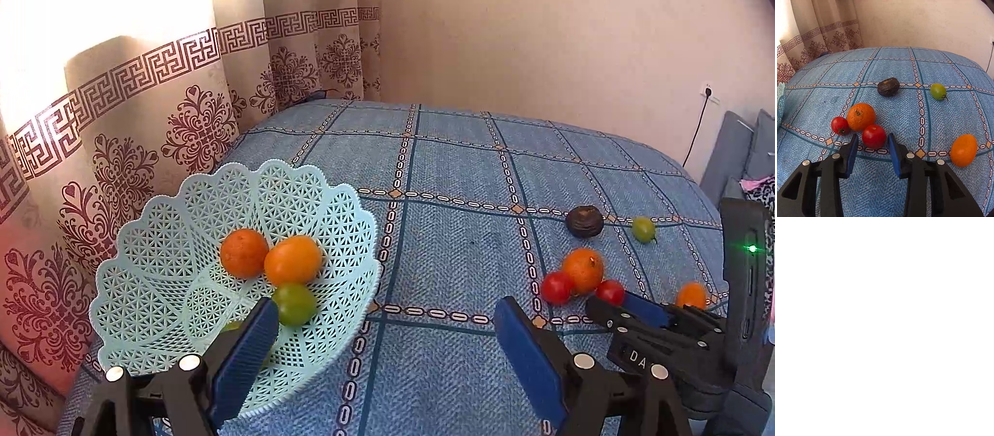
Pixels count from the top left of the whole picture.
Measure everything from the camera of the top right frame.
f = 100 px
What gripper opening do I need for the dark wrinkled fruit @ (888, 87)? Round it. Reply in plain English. The dark wrinkled fruit @ (888, 87) is roughly 4 cm across.
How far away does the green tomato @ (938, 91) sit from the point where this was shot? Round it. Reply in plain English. The camera is separated from the green tomato @ (938, 91) by 14 cm.
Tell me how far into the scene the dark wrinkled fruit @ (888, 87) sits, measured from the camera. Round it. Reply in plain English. Relative to the camera, the dark wrinkled fruit @ (888, 87) sits at a depth of 16 cm.
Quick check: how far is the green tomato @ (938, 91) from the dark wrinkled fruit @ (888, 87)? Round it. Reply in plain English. A string stretched from the green tomato @ (938, 91) to the dark wrinkled fruit @ (888, 87) would measure 8 cm.
